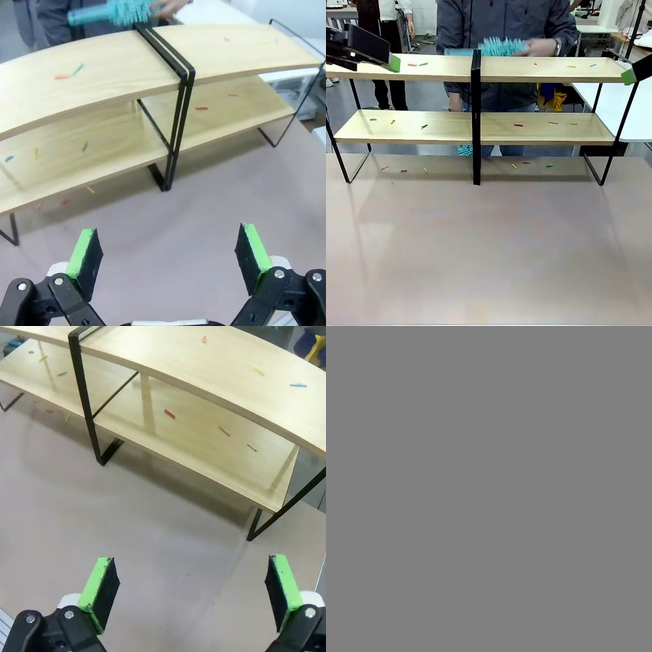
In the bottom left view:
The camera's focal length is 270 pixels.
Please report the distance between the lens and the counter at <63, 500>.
59.9 centimeters

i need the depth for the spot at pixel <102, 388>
54.9 centimeters

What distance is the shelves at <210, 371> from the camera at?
32.5 centimeters

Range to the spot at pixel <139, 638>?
47.4 centimeters

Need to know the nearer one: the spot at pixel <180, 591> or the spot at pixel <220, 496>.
the spot at pixel <180, 591>

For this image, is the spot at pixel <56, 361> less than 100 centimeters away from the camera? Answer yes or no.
yes

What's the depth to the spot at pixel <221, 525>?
58.8 centimeters

